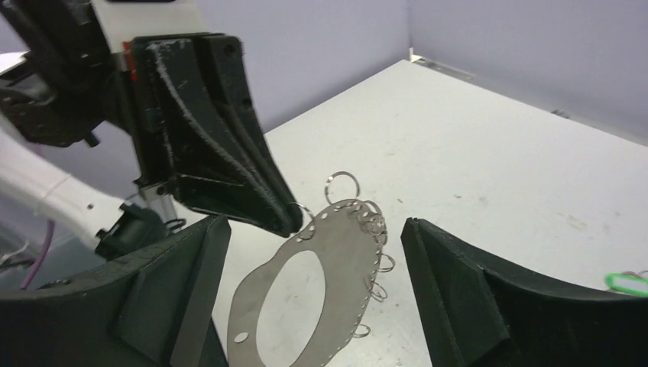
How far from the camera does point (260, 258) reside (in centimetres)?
54.0

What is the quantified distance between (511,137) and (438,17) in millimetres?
374

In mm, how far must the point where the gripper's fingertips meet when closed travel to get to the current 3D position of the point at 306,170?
529

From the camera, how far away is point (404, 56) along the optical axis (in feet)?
3.089

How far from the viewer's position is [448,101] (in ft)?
2.412

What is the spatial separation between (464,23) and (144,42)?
2.498 feet

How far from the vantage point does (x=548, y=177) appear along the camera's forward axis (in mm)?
523

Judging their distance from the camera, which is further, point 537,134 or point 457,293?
point 537,134

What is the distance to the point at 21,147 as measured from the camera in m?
0.410

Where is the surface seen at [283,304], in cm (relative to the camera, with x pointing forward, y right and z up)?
(47.1, -5.4, -17.3)

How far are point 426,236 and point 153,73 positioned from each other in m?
0.157

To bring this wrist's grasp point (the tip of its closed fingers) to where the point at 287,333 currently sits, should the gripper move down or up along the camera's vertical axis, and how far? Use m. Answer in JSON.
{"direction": "down", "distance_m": 0.182}

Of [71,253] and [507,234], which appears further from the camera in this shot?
[71,253]

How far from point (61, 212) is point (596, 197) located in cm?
73.4

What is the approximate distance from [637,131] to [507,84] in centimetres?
24.9

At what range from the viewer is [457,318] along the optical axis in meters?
0.094

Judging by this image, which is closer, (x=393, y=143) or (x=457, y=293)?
(x=457, y=293)

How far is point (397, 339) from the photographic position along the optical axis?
1.321ft

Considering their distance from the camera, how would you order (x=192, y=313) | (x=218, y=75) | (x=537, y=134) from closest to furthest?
(x=192, y=313)
(x=218, y=75)
(x=537, y=134)

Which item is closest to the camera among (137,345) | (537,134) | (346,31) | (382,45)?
(137,345)

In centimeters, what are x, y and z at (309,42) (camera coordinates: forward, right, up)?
(77.4, -2.8, 32.9)

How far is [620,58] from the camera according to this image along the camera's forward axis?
0.522 metres

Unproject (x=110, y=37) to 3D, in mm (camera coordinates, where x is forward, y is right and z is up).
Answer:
(172, -111, 77)

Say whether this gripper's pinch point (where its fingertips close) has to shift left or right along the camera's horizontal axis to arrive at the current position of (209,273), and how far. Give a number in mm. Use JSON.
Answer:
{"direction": "left", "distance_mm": 39}

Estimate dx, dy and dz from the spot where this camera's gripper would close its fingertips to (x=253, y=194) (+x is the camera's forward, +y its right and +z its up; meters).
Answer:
(0.035, -0.035, 0.012)

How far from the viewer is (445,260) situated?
0.333 feet

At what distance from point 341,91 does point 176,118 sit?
75.3 centimetres
